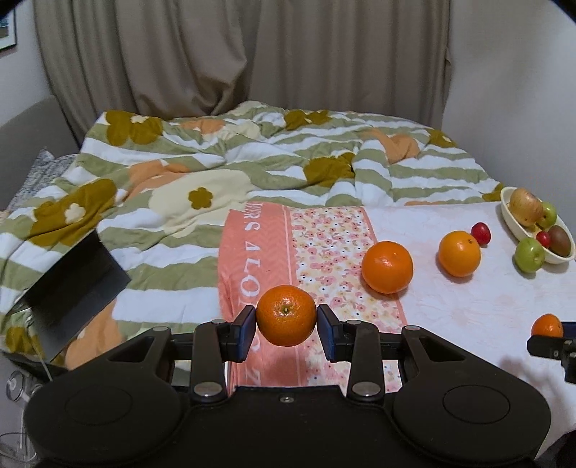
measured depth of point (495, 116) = 83 centimeters
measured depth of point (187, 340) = 10 centimeters
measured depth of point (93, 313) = 47 centimeters
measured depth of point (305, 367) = 23 centimeters
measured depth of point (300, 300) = 14 centimeters
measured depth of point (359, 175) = 69 centimeters
